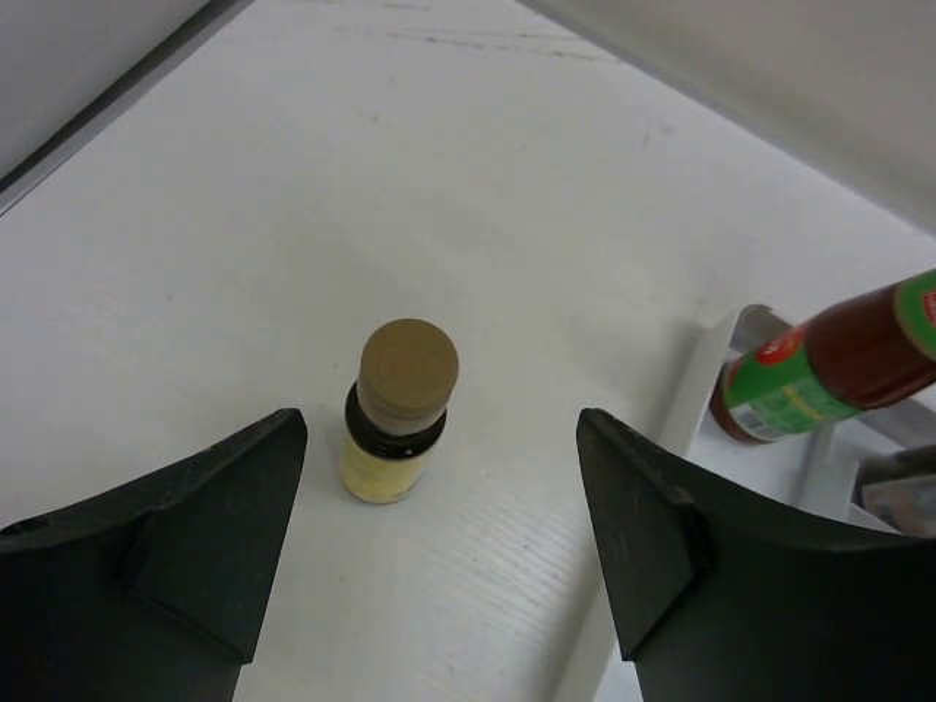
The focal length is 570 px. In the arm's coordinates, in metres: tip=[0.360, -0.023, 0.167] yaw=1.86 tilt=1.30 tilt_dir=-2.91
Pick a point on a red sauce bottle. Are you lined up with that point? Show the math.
Red sauce bottle: at (863, 354)
Going straight down, the gripper lands at: (404, 478)
Gap right in the image ≈ 0.195 m
Gap up in the image ≈ 0.056 m
Image right, in the arm's axes = (cos(yaw), sin(yaw)) = (cos(1.86), sin(1.86)) = (-0.285, 0.958)
Image up, in the arm's axes = (-sin(yaw), cos(yaw)) = (-0.958, -0.285)
Move = gap right × image right + gap up × image up = 0.195 × (-0.285, 0.958) + 0.056 × (-0.958, -0.285) = (-0.109, 0.171) m
New position = tip + move = (0.360, -0.023) + (-0.109, 0.171) = (0.251, 0.148) m
Distance to move = √((-0.109)² + 0.171²) = 0.203 m
Lined up (within 0.02 m)? 0.203 ≥ 0.02, so no
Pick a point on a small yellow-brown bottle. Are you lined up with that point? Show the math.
Small yellow-brown bottle: at (398, 398)
Going straight down, the gripper lands at: (404, 478)
Gap right in the image ≈ -0.010 m
Gap up in the image ≈ 0.008 m
Image right, in the arm's axes = (cos(yaw), sin(yaw)) = (cos(1.86), sin(1.86)) = (-0.285, 0.958)
Image up, in the arm's axes = (-sin(yaw), cos(yaw)) = (-0.958, -0.285)
Move = gap right × image right + gap up × image up = -0.010 × (-0.285, 0.958) + 0.008 × (-0.958, -0.285) = (-0.005, -0.012) m
New position = tip + move = (0.360, -0.023) + (-0.005, -0.012) = (0.355, -0.035) m
Distance to move = √((-0.005)² + (-0.012)²) = 0.013 m
Lined up (within 0.02 m)? 0.013 < 0.02, so yes
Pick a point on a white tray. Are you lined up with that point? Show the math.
White tray: at (808, 471)
Going straight down, the gripper lands at: (404, 478)
Gap right in the image ≈ 0.253 m
Gap up in the image ≈ 0.030 m
Image right, in the arm's axes = (cos(yaw), sin(yaw)) = (cos(1.86), sin(1.86)) = (-0.285, 0.958)
Image up, in the arm's axes = (-sin(yaw), cos(yaw)) = (-0.958, -0.285)
Move = gap right × image right + gap up × image up = 0.253 × (-0.285, 0.958) + 0.030 × (-0.958, -0.285) = (-0.101, 0.234) m
New position = tip + move = (0.360, -0.023) + (-0.101, 0.234) = (0.259, 0.211) m
Distance to move = √((-0.101)² + 0.234²) = 0.255 m
Lined up (within 0.02 m)? 0.255 ≥ 0.02, so no
